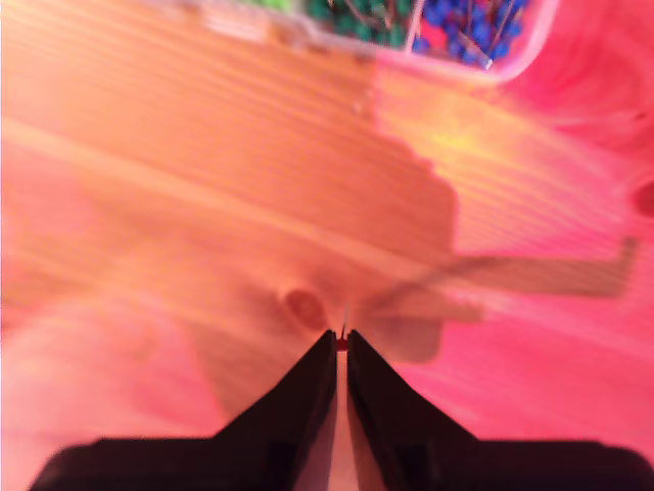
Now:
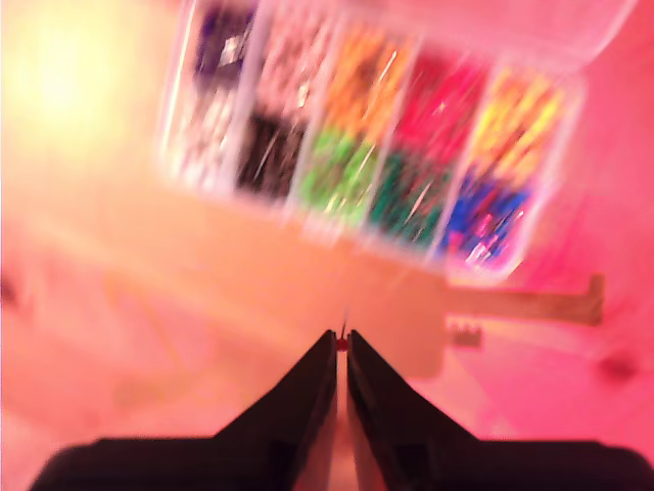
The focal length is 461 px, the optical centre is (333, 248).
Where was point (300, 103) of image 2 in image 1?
out of view
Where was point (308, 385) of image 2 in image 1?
on the gripper
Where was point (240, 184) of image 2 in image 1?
out of view
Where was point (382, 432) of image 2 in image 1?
on the gripper
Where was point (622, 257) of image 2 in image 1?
out of view
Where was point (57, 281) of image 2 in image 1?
out of view
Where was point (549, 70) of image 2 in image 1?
out of view
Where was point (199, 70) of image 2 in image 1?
out of view
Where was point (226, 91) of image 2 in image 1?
out of view
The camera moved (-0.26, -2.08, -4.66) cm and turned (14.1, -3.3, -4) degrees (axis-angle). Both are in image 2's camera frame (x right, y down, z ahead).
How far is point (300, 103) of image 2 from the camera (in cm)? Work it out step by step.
In image 1: out of view, so can't triangulate
Depth by eye ≈ 15.9 cm
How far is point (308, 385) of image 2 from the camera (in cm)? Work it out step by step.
In image 1: it moves with the camera, so can't triangulate
Depth by eye ≈ 9.7 cm
